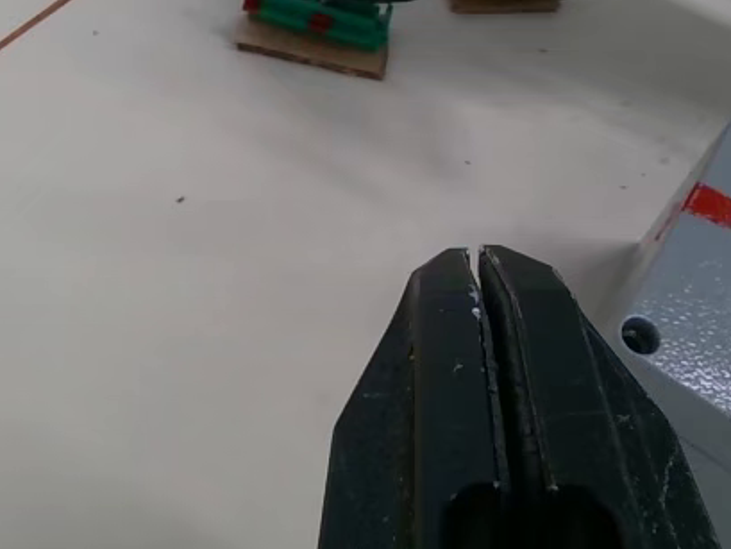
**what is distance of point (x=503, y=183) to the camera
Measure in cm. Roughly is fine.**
21 centimetres

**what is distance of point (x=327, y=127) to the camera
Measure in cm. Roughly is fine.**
22 centimetres

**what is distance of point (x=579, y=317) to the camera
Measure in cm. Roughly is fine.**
7 centimetres

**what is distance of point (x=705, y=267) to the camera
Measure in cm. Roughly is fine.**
14 centimetres

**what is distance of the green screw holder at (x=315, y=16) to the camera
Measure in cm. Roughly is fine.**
22 centimetres

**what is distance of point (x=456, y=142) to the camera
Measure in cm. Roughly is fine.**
22 centimetres

